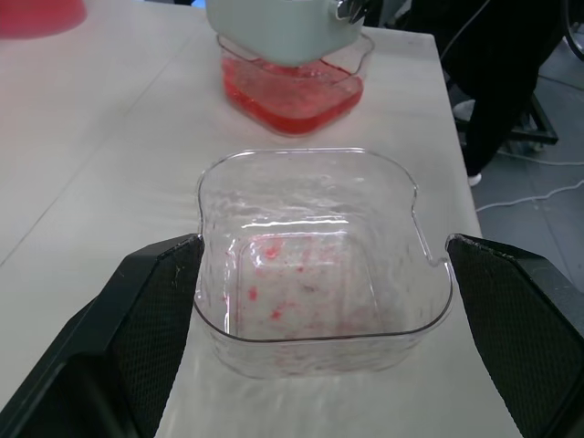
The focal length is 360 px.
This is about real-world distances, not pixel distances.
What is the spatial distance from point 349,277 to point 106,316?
238 millimetres

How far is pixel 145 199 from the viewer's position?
327 millimetres

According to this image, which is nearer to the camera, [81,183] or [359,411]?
[359,411]

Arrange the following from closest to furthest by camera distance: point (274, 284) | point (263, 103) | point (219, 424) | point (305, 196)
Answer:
1. point (219, 424)
2. point (274, 284)
3. point (305, 196)
4. point (263, 103)

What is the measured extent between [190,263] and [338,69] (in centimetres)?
43.5

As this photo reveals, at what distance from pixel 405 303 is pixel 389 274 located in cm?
2.7

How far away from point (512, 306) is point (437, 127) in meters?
0.400

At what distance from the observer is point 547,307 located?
0.208 ft

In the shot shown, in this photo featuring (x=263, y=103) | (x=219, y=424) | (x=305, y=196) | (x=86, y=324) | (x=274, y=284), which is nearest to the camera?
(x=86, y=324)

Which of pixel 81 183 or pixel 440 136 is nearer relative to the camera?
pixel 81 183

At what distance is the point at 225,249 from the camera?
0.295 meters

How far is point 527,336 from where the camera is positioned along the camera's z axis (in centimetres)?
6.8

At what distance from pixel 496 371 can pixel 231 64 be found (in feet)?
1.281

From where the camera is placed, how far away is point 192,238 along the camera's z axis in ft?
0.309

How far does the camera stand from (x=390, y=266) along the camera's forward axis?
292 millimetres

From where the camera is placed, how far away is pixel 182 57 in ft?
1.670

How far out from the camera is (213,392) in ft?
0.729

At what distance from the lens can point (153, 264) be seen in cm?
7.2

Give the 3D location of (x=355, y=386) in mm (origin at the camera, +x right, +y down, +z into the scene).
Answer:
(38, 107, 229)

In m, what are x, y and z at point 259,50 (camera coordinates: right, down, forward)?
(-0.035, -0.163, 0.348)

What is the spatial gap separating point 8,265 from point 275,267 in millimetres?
206

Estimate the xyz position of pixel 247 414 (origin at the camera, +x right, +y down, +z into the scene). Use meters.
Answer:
(-0.029, 0.118, 0.215)

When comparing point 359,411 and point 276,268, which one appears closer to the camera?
point 359,411
